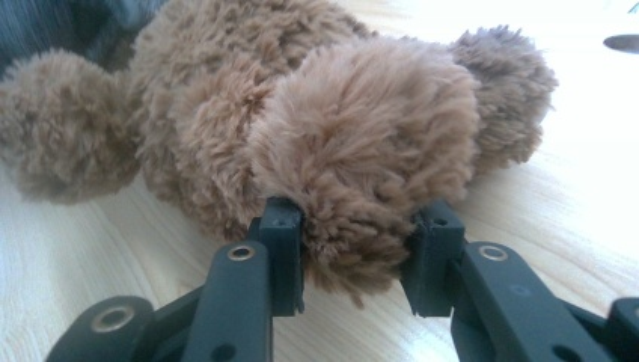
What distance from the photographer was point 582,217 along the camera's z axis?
171mm

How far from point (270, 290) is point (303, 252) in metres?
0.021

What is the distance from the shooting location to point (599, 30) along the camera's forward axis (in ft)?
1.099

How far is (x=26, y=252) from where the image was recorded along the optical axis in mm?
209

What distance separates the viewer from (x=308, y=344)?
142 mm

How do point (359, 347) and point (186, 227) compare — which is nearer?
point (359, 347)

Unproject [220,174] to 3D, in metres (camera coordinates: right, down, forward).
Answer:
(-0.034, -0.002, 0.113)

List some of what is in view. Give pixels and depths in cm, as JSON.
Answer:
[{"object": "bear", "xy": [354, 187], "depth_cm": 8.1}]

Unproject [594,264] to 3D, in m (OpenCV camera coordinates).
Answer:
(0.128, 0.039, 0.152)

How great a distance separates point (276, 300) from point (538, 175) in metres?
0.189

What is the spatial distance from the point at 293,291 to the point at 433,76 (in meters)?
0.061

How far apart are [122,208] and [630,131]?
34.7 centimetres

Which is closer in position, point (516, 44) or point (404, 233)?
point (404, 233)

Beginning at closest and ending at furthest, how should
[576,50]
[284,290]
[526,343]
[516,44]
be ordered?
[526,343] < [284,290] < [516,44] < [576,50]

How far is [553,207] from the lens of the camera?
0.178 m

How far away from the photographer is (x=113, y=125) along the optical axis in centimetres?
15.6

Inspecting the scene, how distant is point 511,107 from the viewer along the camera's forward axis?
14.3 cm

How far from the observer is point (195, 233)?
7.93 inches
